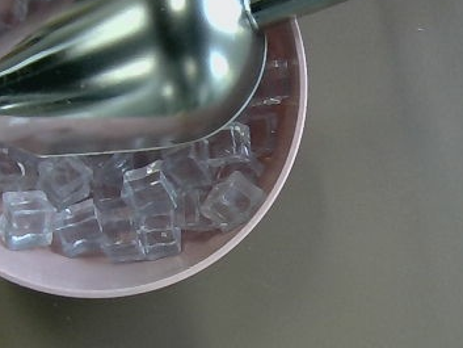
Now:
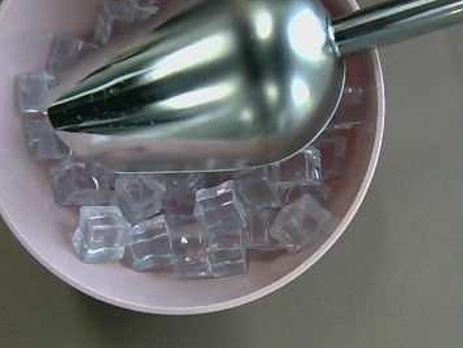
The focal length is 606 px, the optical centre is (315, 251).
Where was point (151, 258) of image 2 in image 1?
[82, 243]
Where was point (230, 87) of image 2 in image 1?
[148, 63]
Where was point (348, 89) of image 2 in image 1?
[274, 64]
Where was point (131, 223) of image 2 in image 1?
[58, 208]
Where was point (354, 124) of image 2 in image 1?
[282, 98]
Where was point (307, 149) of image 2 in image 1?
[233, 125]
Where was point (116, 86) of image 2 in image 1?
[31, 65]
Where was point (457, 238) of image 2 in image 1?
[396, 212]
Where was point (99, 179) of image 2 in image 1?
[24, 164]
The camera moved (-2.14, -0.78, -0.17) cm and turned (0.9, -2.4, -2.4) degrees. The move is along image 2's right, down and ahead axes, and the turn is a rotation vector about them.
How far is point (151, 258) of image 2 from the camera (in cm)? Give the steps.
In image 1: (82, 243)
Lens distortion: small
Corrected for the turn = (82, 243) rotated by (-0.9, 2.4, 2.4) degrees = (111, 243)
Disparity in x = 111 − 151 = -40 px
Pixels from centre = 111 − 315 = -204 px
Depth = (focal length × move right − pixels from centre × move ahead) / disparity = (606 × (-2.14) − (-204) × (-0.17)) / (-40) = (-1296.84 − 34.68) / (-40) = -1331.52 / (-40) = 33.3 cm
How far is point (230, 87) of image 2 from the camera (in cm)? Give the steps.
In image 1: (148, 63)
Lens distortion: small
Corrected for the turn = (148, 63) rotated by (-0.9, 2.4, 2.4) degrees = (183, 69)
Disparity in x = 183 − 230 = -47 px
Pixels from centre = 183 − 315 = -132 px
Depth = (focal length × move right − pixels from centre × move ahead) / disparity = (606 × (-2.14) − (-132) × (-0.17)) / (-47) = (-1296.84 − 22.44) / (-47) = -1319.28 / (-47) = 28.1 cm
